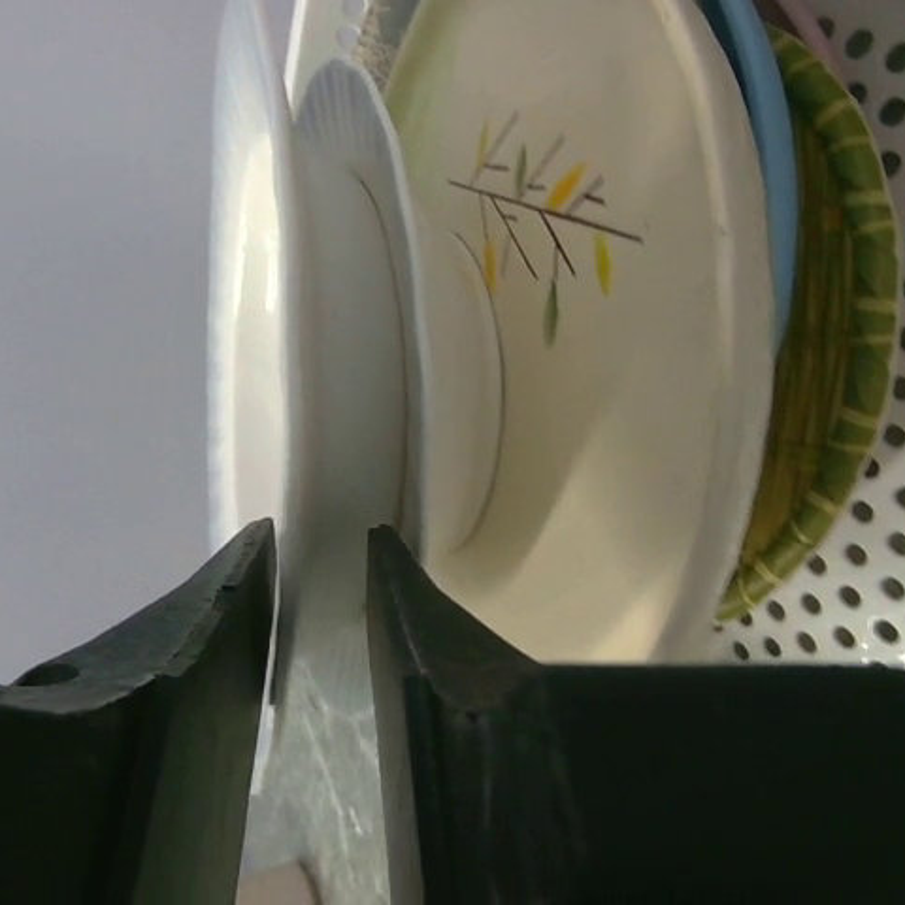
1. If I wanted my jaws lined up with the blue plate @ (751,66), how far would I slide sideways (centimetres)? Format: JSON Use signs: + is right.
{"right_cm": 8.1}
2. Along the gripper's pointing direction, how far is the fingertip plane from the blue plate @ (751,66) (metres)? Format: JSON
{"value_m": 0.062}
